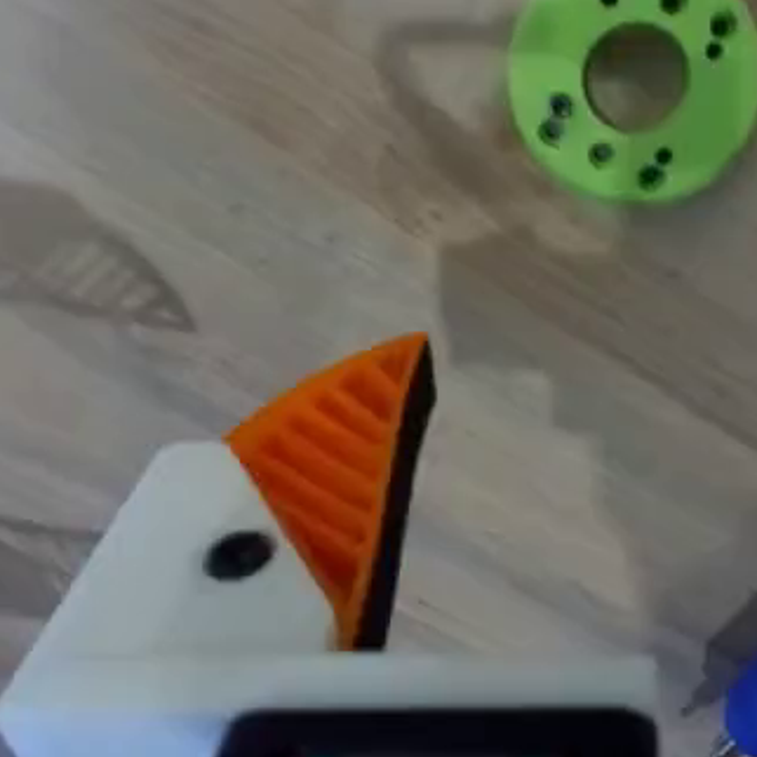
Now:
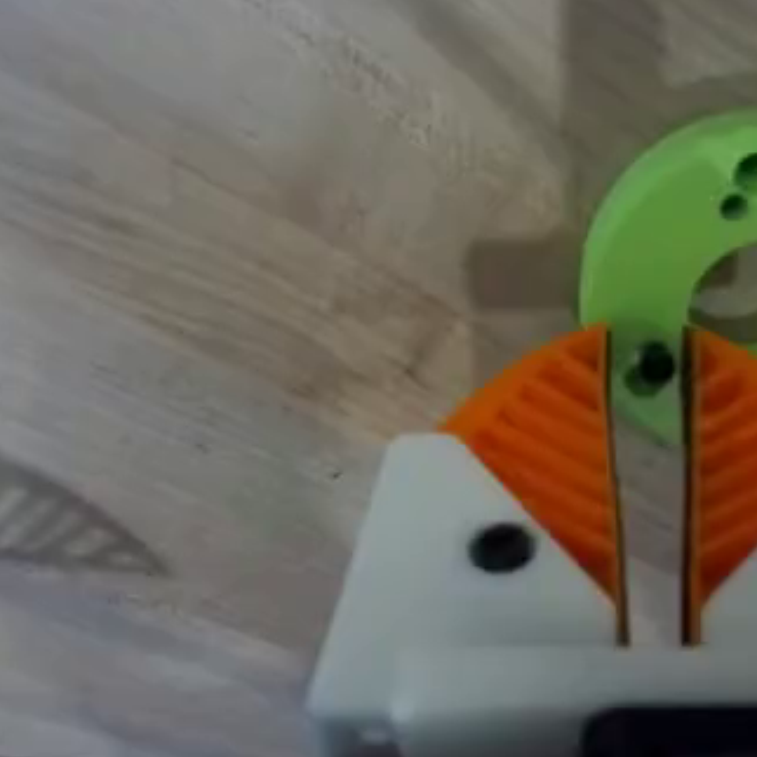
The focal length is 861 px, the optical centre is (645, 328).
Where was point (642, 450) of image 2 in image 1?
[561, 220]
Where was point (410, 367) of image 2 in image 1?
[391, 145]
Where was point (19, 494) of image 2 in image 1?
[93, 250]
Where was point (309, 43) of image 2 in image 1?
out of view
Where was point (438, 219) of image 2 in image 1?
[416, 27]
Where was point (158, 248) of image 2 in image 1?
[225, 43]
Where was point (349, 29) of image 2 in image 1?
out of view
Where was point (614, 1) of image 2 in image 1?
out of view
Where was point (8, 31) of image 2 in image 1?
out of view
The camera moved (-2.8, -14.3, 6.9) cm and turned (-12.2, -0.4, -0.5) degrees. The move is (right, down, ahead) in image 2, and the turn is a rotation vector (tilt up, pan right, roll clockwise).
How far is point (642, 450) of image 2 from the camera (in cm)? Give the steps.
Same point in image 1: (561, 220)
Lens distortion: small
Corrected for the turn = (561, 220) rotated by (12.2, 0.4, 0.5) degrees = (565, 25)
Parallax in y = 25 - 450 = -425 px
Pixels from centre = 25 - 328 = -303 px
Depth = (focal length * move down - pixels from centre * move ahead) / parallax = (861 * (-14.3) - (-303) * 6.9) / (-425) = (-12312.3 - (-2090.7)) / (-425) = -10221.6 / (-425) = 24.1 cm
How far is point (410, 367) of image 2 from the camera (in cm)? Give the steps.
Same point in image 1: (391, 145)
Lens distortion: small
Corrected for the turn = (391, 145) rotated by (12.2, 0.4, 0.5) degrees = (382, -61)
Parallax in y = -61 - 367 = -428 px
Pixels from centre = -61 - 328 = -389 px
Depth = (focal length * move down - pixels from centre * move ahead) / parallax = (861 * (-14.3) - (-389) * 6.9) / (-428) = (-12312.3 - (-2684.1)) / (-428) = -9628.2 / (-428) = 22.5 cm
